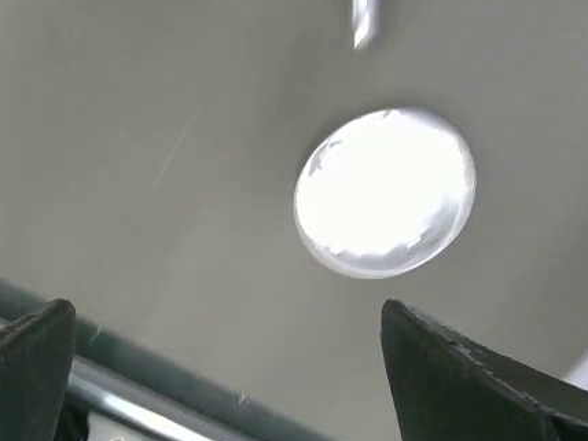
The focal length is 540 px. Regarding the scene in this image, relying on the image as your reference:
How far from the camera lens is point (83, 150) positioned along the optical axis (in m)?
0.269

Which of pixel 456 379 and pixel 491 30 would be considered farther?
pixel 491 30

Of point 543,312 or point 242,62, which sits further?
point 543,312

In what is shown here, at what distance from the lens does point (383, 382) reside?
331 mm

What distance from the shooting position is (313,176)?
0.922ft

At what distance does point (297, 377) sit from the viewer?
0.325 m

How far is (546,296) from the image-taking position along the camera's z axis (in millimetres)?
316

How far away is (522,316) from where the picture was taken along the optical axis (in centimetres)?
32.0

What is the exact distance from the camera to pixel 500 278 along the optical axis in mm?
310

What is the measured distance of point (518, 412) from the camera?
81 mm

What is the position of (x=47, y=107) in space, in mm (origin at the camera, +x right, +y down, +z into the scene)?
(-124, -57, 261)

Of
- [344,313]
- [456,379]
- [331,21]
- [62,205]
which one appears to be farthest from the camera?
[344,313]

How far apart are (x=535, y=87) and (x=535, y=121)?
0.055 ft

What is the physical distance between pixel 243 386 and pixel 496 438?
0.256 meters

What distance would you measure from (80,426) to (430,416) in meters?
0.271

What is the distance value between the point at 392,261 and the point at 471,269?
46 millimetres

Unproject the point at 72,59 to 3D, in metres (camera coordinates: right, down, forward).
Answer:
(-0.108, -0.078, 0.254)

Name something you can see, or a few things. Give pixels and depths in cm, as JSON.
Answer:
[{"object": "round jar lid", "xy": [385, 193], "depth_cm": 28.6}]
